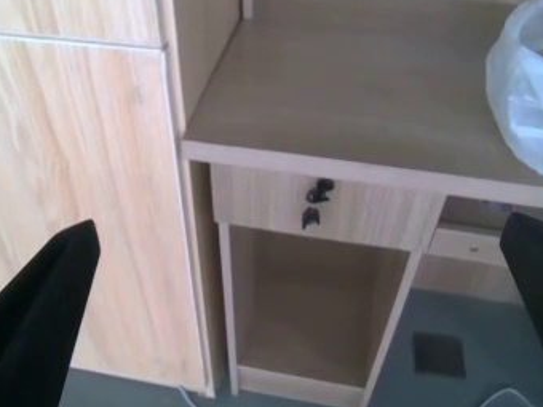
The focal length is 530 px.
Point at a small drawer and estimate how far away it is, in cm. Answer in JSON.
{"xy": [382, 216], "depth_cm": 61.9}
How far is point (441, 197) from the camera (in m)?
0.584
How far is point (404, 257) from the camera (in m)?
0.707
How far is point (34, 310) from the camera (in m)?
0.098
